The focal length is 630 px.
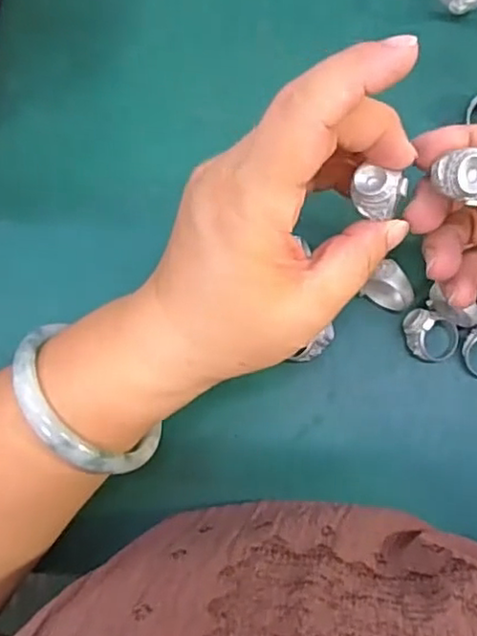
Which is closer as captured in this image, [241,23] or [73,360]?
[73,360]

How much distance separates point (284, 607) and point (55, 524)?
113 millimetres

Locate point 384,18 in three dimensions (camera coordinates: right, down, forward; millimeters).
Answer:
(79, -159, 337)

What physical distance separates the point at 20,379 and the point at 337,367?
14.7 cm

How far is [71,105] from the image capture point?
347mm

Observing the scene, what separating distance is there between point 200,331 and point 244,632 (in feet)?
0.326

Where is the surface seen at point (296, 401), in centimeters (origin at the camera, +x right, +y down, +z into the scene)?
(3.0, 4.2, 31.0)

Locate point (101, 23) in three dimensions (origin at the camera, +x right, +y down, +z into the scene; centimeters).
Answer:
(-7.0, -15.4, 34.9)

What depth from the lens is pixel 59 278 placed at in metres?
0.331

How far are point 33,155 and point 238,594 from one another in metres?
0.244

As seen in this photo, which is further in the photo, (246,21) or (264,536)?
(246,21)

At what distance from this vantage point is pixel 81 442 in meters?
0.239

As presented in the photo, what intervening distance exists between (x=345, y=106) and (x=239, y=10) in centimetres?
19.5

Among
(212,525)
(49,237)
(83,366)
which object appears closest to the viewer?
(83,366)

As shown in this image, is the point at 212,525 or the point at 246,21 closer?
the point at 212,525

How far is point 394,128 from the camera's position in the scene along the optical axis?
21.9cm

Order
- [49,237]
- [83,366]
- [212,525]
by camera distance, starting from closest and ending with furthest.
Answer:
[83,366] → [212,525] → [49,237]

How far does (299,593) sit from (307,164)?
14.3 cm

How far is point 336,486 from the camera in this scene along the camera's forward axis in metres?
0.306

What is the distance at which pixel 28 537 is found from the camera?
0.263 m

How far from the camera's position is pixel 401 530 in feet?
0.921

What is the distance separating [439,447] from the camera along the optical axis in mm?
303

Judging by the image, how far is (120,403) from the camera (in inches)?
9.29
